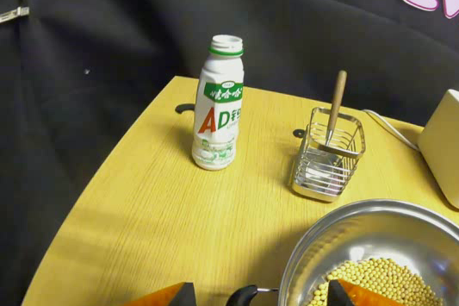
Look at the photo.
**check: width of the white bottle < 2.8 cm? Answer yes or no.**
no

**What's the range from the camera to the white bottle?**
31.7 cm

